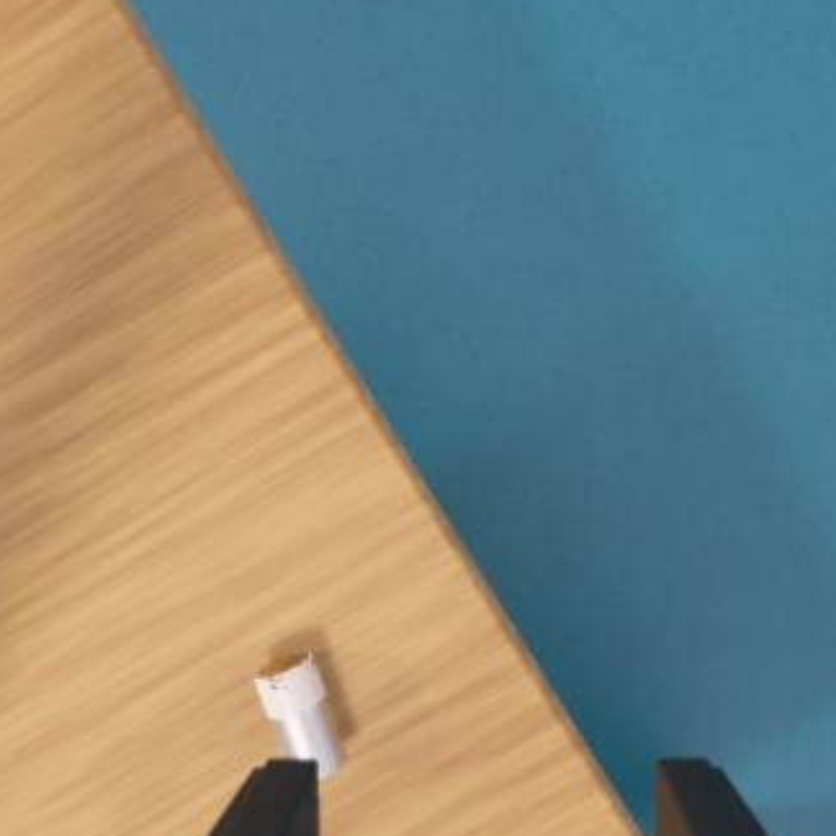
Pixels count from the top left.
1. Along the approach direction, how far is the battery @ (302, 711) past the fingertips?
9 in
2. How far is it, along the gripper's heading, from the fingertips to the spot at pixel (194, 626)?
10 in
3. How far ahead along the tool axis is the spot at pixel (168, 536) from the TCP?
10 in
4. quick check: the battery @ (302, 711) left or right of the tool tip
Left
